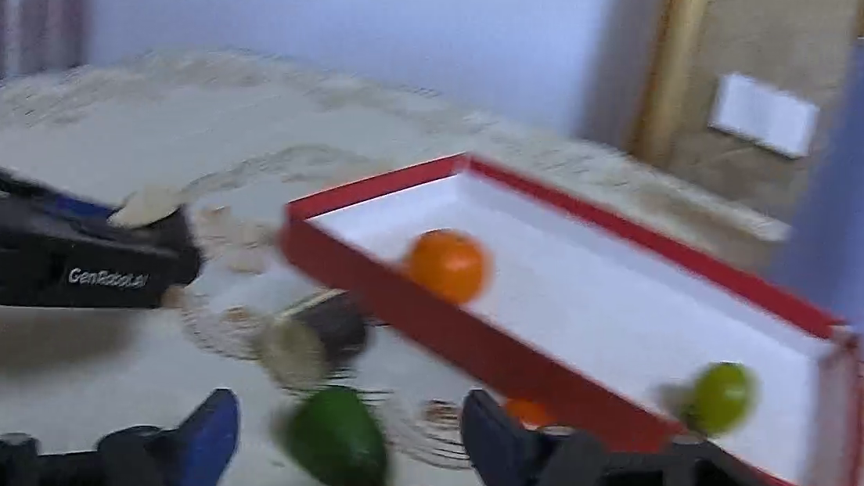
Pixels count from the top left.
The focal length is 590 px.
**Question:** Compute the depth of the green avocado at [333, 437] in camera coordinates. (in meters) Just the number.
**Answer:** 0.189

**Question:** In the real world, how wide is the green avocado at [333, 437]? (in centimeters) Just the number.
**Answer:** 3.9

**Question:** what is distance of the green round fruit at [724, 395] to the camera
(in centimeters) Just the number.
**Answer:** 22.1

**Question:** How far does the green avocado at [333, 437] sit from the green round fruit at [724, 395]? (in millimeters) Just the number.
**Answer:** 178

